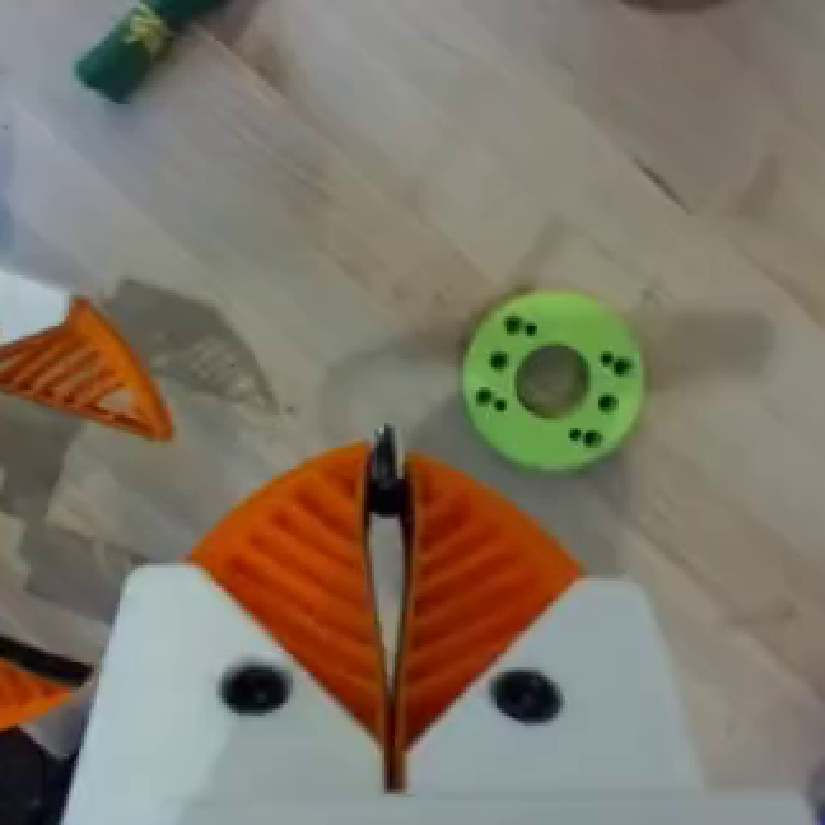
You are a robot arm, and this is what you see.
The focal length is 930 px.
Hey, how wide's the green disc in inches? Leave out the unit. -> 3.4
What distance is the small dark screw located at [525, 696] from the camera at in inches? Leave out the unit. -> 5.0
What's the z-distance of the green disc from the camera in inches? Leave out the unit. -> 18.7
